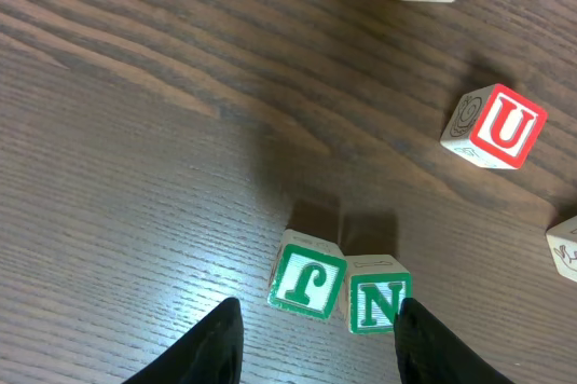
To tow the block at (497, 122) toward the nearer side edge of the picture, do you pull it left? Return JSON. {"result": "no"}
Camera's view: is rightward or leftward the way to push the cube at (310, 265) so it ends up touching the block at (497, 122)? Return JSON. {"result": "rightward"}
